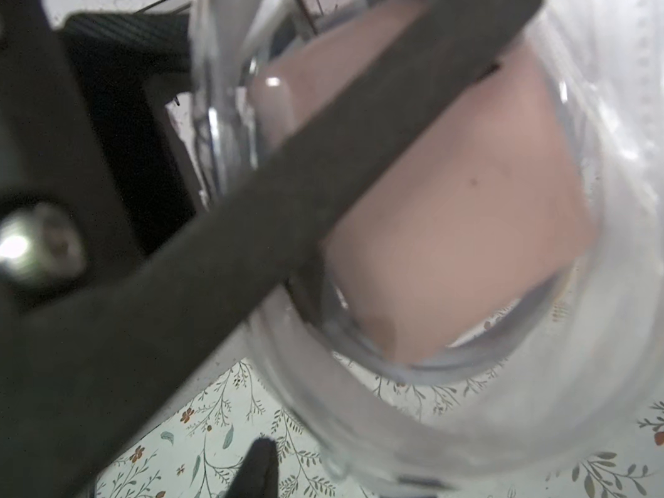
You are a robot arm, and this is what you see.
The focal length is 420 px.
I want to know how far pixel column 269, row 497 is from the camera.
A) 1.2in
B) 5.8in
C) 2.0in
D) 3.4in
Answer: D
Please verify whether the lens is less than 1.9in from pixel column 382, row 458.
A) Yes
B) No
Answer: B
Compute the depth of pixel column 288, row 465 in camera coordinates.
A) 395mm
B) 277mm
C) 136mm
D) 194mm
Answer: A
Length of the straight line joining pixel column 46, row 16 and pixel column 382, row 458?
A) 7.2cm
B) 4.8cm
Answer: A
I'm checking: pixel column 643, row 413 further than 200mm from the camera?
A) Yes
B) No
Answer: A
